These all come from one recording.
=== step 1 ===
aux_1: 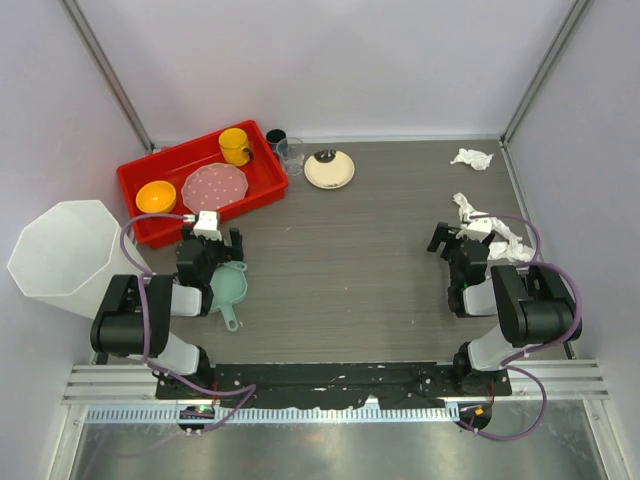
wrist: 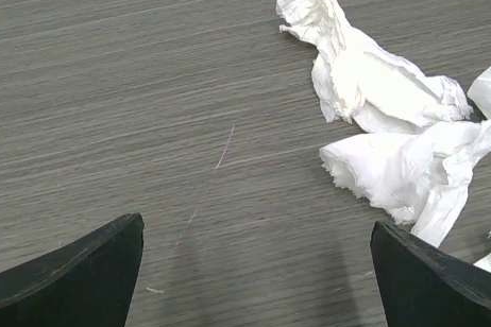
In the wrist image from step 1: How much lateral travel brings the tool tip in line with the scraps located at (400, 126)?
Right 2.9 inches.
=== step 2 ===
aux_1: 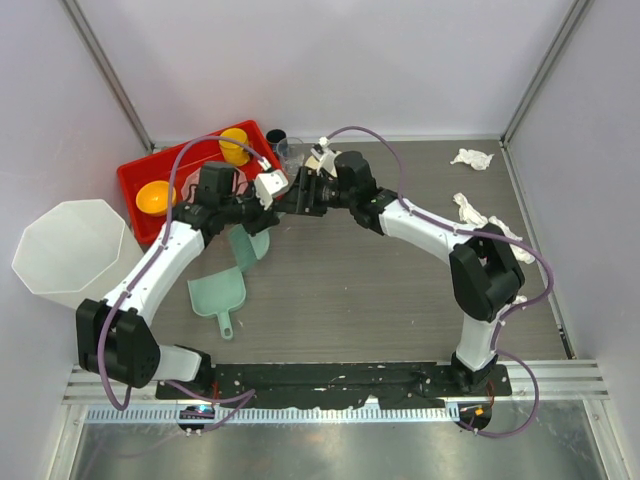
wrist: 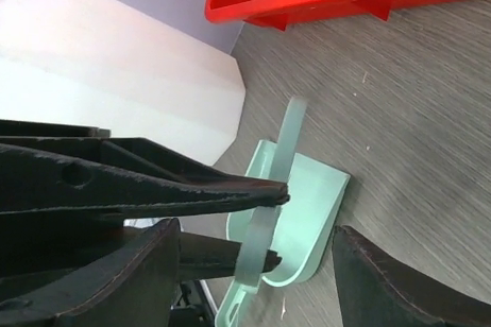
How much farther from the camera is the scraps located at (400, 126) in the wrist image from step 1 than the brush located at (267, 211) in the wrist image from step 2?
2.0 inches.
